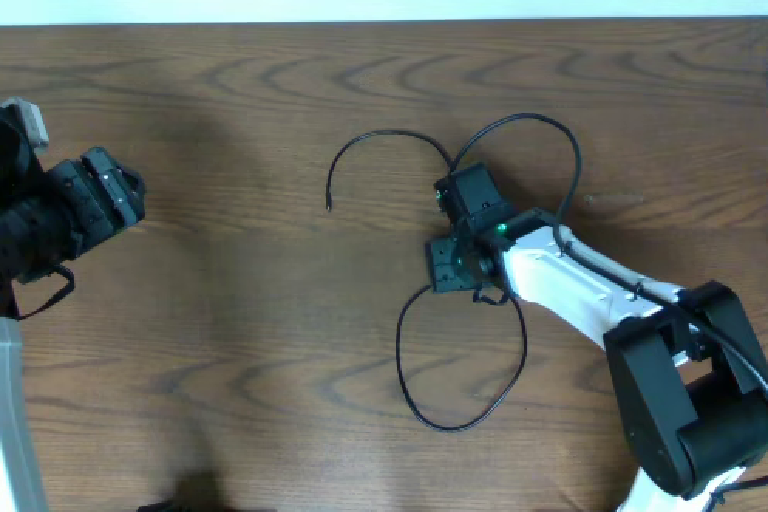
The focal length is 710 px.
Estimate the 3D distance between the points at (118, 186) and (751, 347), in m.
0.480
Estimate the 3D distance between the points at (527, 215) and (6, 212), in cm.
45.9
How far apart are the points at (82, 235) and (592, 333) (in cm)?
41.2
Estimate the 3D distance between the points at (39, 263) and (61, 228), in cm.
3.2
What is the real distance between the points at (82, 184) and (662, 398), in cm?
44.7
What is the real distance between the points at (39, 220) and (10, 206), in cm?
2.2
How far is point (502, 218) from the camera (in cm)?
73.1
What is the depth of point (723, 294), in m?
0.481
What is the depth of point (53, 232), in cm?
52.4
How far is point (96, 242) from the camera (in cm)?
55.8
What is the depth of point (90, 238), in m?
0.558
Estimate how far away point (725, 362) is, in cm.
50.9
